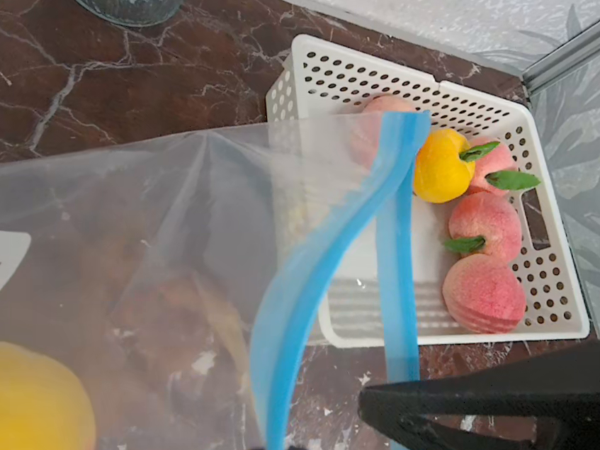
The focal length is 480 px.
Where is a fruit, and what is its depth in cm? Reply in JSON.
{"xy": [482, 291], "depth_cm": 46.5}
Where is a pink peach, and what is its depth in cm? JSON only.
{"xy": [496, 161], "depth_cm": 54.9}
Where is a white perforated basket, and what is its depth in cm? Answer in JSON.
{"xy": [331, 79], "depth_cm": 48.3}
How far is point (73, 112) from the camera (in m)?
0.389
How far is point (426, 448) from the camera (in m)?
0.163
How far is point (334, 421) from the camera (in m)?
0.412
